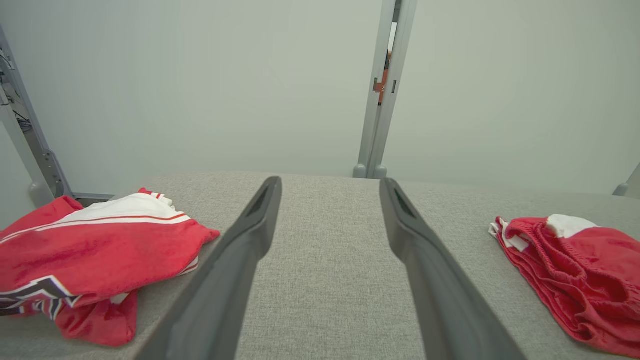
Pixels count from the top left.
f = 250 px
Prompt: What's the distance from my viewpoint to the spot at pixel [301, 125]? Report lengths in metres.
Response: About 0.704 metres

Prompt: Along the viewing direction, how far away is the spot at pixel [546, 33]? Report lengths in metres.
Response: About 0.602 metres

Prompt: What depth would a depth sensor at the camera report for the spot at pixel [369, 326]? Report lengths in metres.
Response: About 0.199 metres

